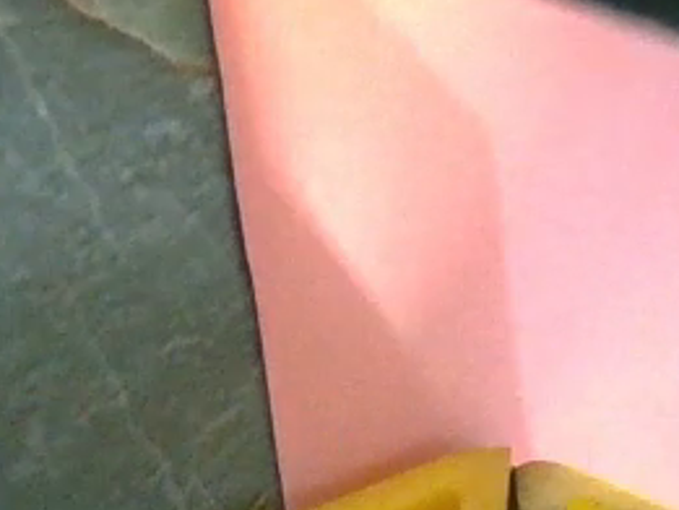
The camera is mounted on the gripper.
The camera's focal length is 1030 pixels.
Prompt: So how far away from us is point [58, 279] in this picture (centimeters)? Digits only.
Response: 7.1

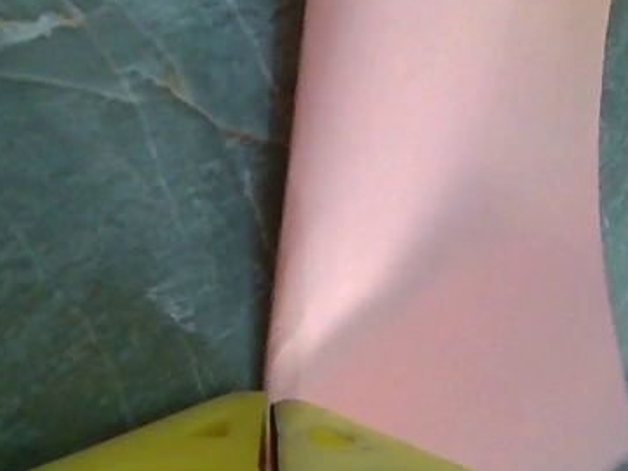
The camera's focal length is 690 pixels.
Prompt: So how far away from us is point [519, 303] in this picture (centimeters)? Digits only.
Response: 14.5

